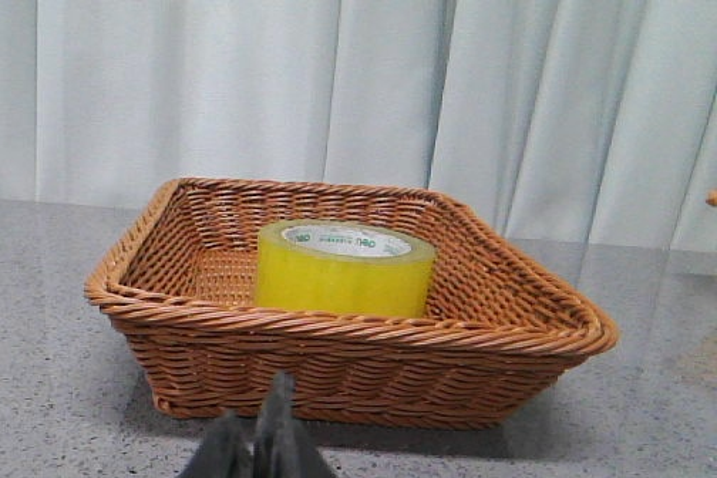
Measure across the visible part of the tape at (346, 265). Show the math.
Actual size ≈ 10.4 cm
Opposite edges: (257, 260), (430, 275)
Size in the image = sqrt((430 - 257)^2 + (275 - 260)^2) = 174 px
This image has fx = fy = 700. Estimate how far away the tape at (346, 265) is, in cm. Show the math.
Distance = focal length * actual size / size in the image = 700 * 10.4 / 174 = 41.8 cm
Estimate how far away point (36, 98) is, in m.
0.742
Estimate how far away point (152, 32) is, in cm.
72.1
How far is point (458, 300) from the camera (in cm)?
45.7
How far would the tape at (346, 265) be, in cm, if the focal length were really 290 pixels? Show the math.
Distance = focal length * actual size / size in the image = 290 * 10.4 / 174 = 17.3 cm
